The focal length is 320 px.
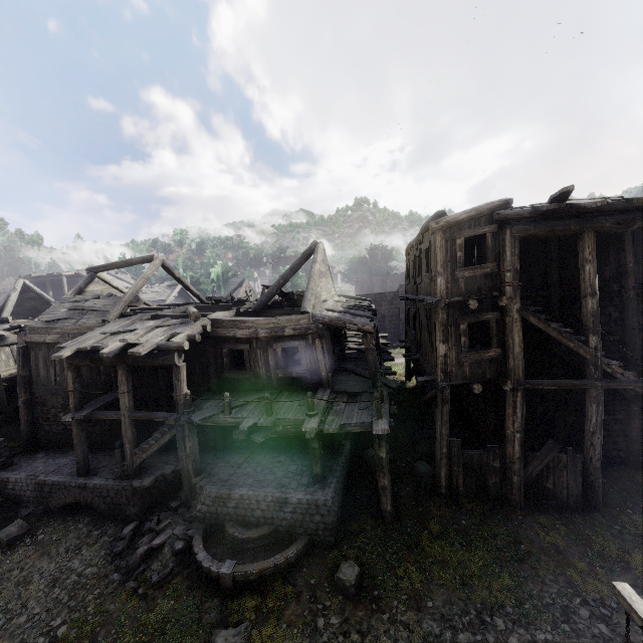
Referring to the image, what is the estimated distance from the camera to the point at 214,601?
29.3ft

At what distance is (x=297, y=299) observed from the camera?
1759cm

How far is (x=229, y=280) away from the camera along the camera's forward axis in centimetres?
5350

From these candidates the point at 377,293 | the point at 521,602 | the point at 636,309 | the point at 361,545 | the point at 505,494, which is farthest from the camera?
the point at 377,293

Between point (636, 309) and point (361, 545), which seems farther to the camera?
point (636, 309)

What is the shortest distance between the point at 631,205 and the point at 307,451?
44.6 feet

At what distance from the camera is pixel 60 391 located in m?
15.1

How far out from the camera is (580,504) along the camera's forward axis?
412 inches

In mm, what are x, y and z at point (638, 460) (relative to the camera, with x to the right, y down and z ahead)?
(11901, 5224, 12070)

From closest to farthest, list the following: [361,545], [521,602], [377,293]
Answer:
1. [521,602]
2. [361,545]
3. [377,293]

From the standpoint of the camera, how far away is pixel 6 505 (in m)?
12.8

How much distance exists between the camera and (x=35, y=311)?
2619cm

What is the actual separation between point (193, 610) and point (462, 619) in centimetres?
707

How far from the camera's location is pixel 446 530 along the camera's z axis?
33.5ft

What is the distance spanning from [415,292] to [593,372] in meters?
7.81

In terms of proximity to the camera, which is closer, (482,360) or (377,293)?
(482,360)

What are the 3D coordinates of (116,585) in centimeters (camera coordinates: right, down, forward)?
(-620, 796, 970)

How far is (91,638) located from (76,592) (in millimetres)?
1756

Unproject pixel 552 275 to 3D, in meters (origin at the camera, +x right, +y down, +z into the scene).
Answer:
(8.62, -1.71, 12.02)

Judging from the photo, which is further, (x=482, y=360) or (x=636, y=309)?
(x=636, y=309)

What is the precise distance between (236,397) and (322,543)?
5895mm

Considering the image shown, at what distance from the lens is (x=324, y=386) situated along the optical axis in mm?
12781

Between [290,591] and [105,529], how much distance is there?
735 cm
